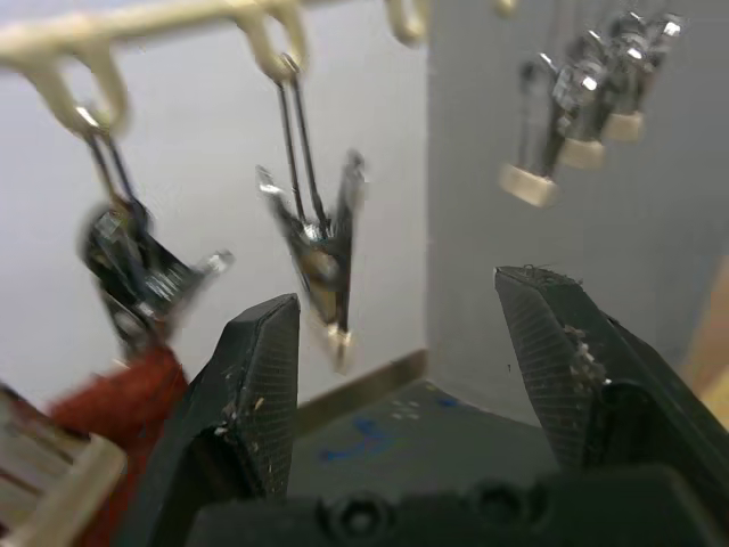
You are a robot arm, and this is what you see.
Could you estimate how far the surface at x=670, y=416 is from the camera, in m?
~0.061 m.

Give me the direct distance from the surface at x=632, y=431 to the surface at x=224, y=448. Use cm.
~6.0 cm.

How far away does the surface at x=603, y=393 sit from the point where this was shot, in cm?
~6.4 cm.

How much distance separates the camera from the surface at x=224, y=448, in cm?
~6.5 cm.

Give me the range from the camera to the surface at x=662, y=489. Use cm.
~5.1 cm.

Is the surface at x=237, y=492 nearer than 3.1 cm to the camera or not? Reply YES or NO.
NO.

